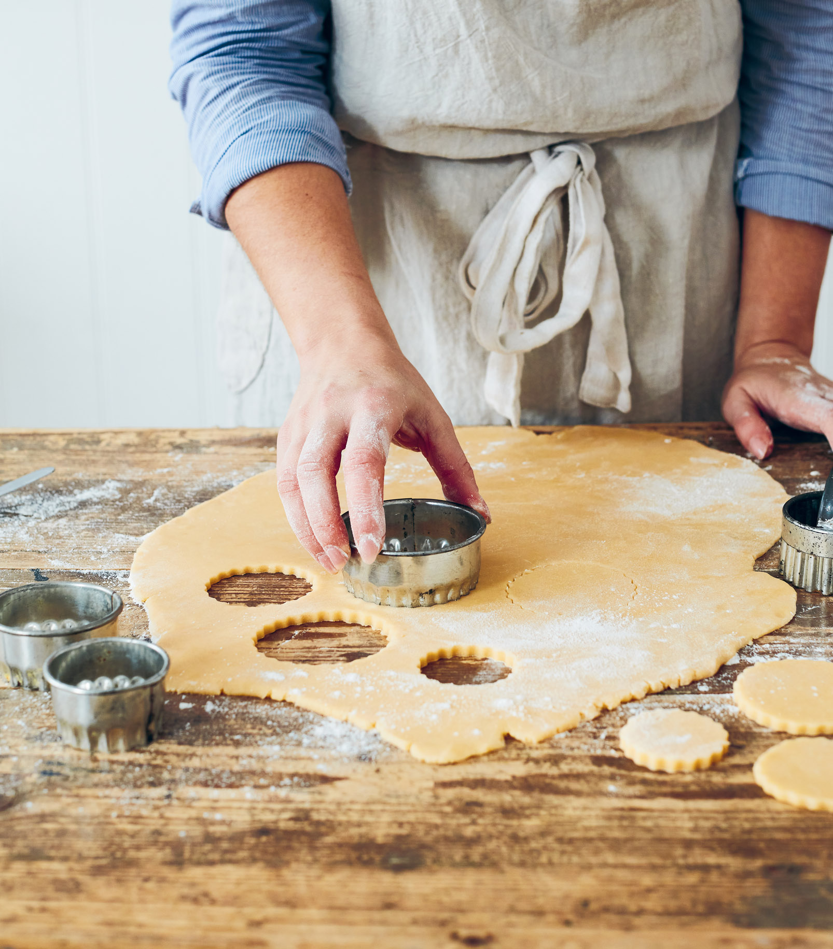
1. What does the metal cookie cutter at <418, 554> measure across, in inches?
3.5 in
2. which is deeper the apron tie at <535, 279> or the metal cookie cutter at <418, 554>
the apron tie
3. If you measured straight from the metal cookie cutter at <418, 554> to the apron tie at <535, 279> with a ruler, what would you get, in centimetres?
36.4 cm
